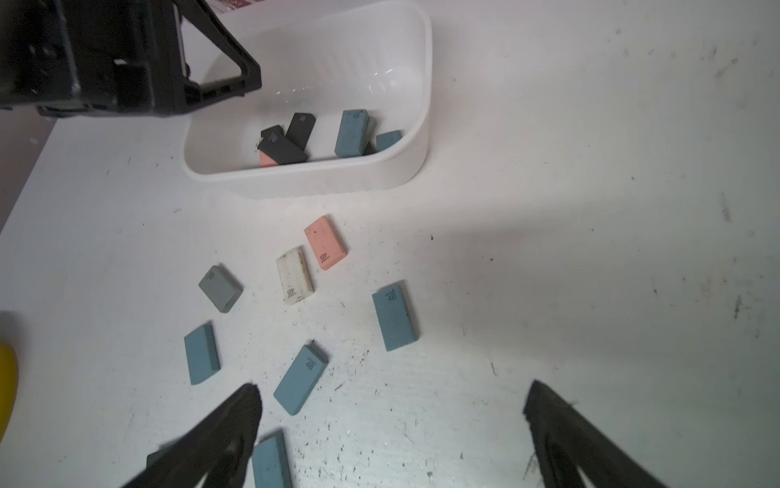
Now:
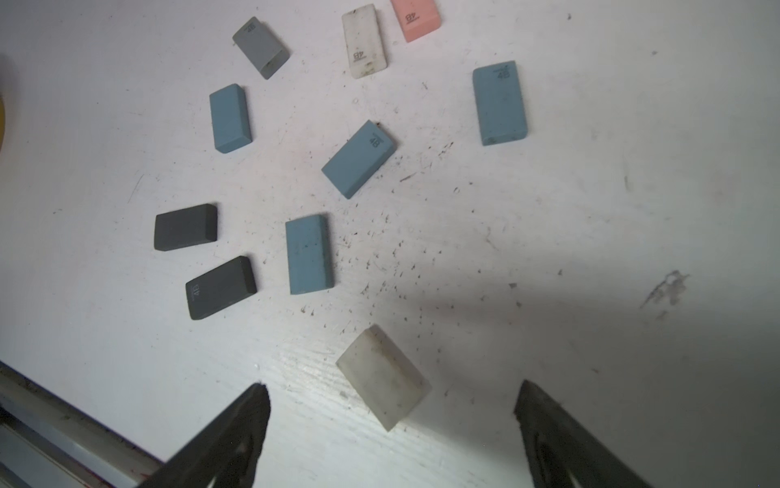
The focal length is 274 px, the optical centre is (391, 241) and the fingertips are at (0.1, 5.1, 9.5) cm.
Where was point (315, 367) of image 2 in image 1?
out of view
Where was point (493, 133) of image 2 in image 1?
[391, 344]
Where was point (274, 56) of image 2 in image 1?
[230, 298]
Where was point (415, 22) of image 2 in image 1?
[327, 260]
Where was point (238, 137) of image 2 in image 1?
[207, 372]
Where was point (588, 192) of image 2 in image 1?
[468, 380]
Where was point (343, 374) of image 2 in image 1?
out of view
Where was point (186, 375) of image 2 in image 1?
out of view
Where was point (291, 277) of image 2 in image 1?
out of view
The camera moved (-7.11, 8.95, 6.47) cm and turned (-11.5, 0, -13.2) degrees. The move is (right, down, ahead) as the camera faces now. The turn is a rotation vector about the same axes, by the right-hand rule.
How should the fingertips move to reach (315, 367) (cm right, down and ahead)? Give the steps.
Match in image 1: out of view, so can't triangulate
Depth: about 16.6 cm
Right of the camera: about -4.6 cm
Down from the camera: about 7.1 cm
From the fingertips = (right, down, depth) - fingertips = (-4.6, 7.1, 16.6) - (0.1, 5.1, 9.5) = (-4.7, 2.0, 7.1) cm
Between the fingers? no
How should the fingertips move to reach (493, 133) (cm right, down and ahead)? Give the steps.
Match in image 1: (391, 344)
Lens distortion: small, but non-square pixels can throw off triangulation
Depth: about 16.0 cm
Right of the camera: about 6.0 cm
Down from the camera: about -5.9 cm
From the fingertips = (right, down, depth) - fingertips = (6.0, -5.9, 16.0) - (0.1, 5.1, 9.5) = (5.9, -11.0, 6.5) cm
Between the fingers? no
